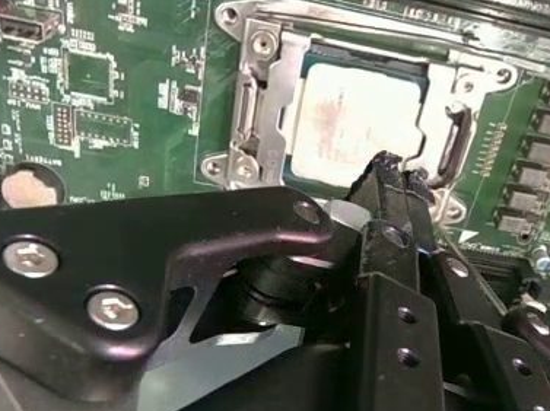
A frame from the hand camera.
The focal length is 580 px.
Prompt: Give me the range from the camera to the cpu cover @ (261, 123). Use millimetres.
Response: Roughly 204 mm from the viewpoint.

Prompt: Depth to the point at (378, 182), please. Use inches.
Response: It's 5.8 in away.

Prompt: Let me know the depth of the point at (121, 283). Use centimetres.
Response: The depth is 7.6 cm.

